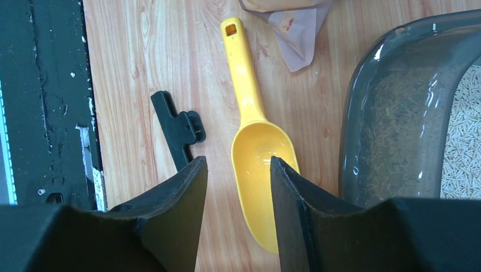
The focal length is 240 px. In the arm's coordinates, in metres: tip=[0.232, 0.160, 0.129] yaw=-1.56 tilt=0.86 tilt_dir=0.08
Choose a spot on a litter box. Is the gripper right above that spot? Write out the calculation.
Litter box: at (414, 64)
Spot straight below the gripper: (240, 151)
Offset right in the image ≈ 0.115 m
Offset up in the image ≈ 0.061 m
Image right, in the arm's axes = (cos(yaw), sin(yaw)) = (cos(-1.56), sin(-1.56)) = (0.011, -1.000)
Image up, in the arm's axes = (-sin(yaw), cos(yaw)) = (1.000, 0.011)
Move = offset right × image right + offset up × image up = 0.115 × (0.011, -1.000) + 0.061 × (1.000, 0.011) = (0.062, -0.114) m
Target = tip + move = (0.232, 0.160) + (0.062, -0.114) = (0.294, 0.046) m
Distance to move = √(0.062² + (-0.114)²) = 0.130 m
Lined up (within 0.02 m)? 0.130 ≥ 0.02, so no
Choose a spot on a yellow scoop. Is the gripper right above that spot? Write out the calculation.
Yellow scoop: at (261, 141)
Spot straight below the gripper: (240, 151)
Offset right in the image ≈ 0.020 m
Offset up in the image ≈ 0.009 m
Image right, in the arm's axes = (cos(yaw), sin(yaw)) = (cos(-1.56), sin(-1.56)) = (0.011, -1.000)
Image up, in the arm's axes = (-sin(yaw), cos(yaw)) = (1.000, 0.011)
Move = offset right × image right + offset up × image up = 0.020 × (0.011, -1.000) + 0.009 × (1.000, 0.011) = (0.009, -0.020) m
Target = tip + move = (0.232, 0.160) + (0.009, -0.020) = (0.241, 0.140) m
Distance to move = √(0.009² + (-0.020)²) = 0.022 m
Lined up (within 0.02 m)? 0.022 ≥ 0.02, so no
